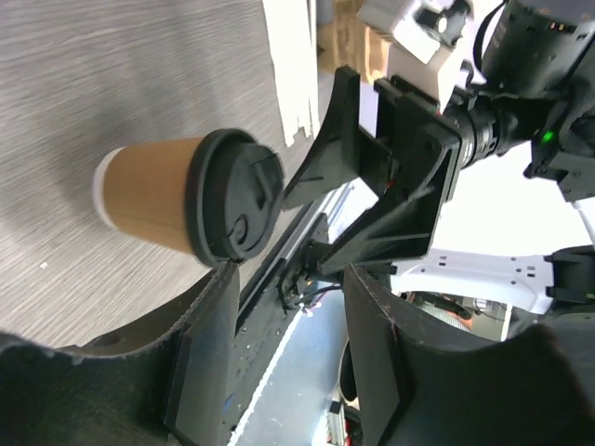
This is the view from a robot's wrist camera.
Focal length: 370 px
What's the distance to the spot at (580,21) from the camera position, in centimetres? Leave out the unit.

20.7

I'm trying to figure out if the spot at (567,101) or the spot at (173,268) is closer to the camera. Which?

spot at (567,101)

I'd like the distance from the camera to the spot at (163,300). [centimetres] Leave out the unit.

30.9

The spot at (134,229) farther than the spot at (156,421) by, in centimetres? Leave out the unit.

15.6

Say the depth of the spot at (374,328). [centimetres] Leave out the unit.

9.0

